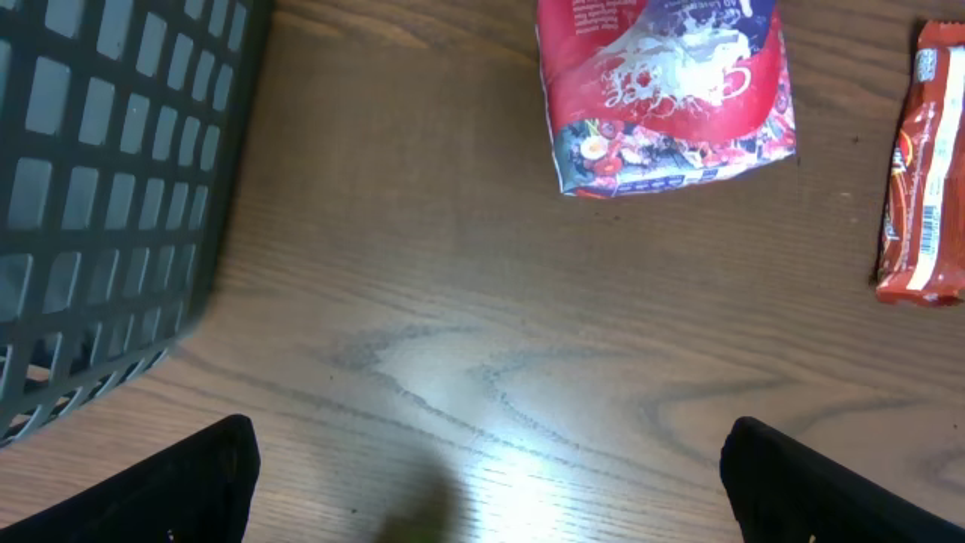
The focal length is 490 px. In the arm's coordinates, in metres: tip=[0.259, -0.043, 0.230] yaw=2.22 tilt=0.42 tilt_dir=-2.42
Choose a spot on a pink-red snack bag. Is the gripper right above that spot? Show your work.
Pink-red snack bag: pixel (668, 82)
Going straight down, the gripper lands at: (496, 308)
Gap right in the image ≈ 0.093 m
Gap up in the image ≈ 0.132 m
Image right, in the arm's axes = (cos(yaw), sin(yaw)) = (cos(2.22), sin(2.22)) = (-0.605, 0.797)
Image up, in the arm's axes = (-sin(yaw), cos(yaw)) = (-0.797, -0.605)
Move = gap right * image right + gap up * image up = 0.093 * (-0.605, 0.797) + 0.132 * (-0.797, -0.605) = (-0.161, -0.006) m
Goal = tip + move = (0.259, -0.043) + (-0.161, -0.006) = (0.098, -0.049) m
Distance to move = sqrt((-0.161)^2 + (-0.006)^2) = 0.161 m
Lined up (within 0.02 m)? 0.161 >= 0.02, so no
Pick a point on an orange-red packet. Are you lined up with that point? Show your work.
Orange-red packet: pixel (923, 243)
Going straight down, the gripper lands at: (496, 308)
Gap right in the image ≈ 0.267 m
Gap up in the image ≈ 0.048 m
Image right, in the arm's axes = (cos(yaw), sin(yaw)) = (cos(2.22), sin(2.22)) = (-0.605, 0.797)
Image up, in the arm's axes = (-sin(yaw), cos(yaw)) = (-0.797, -0.605)
Move = gap right * image right + gap up * image up = 0.267 * (-0.605, 0.797) + 0.048 * (-0.797, -0.605) = (-0.200, 0.184) m
Goal = tip + move = (0.259, -0.043) + (-0.200, 0.184) = (0.059, 0.141) m
Distance to move = sqrt((-0.200)^2 + 0.184^2) = 0.272 m
Lined up (within 0.02 m)? 0.272 >= 0.02, so no
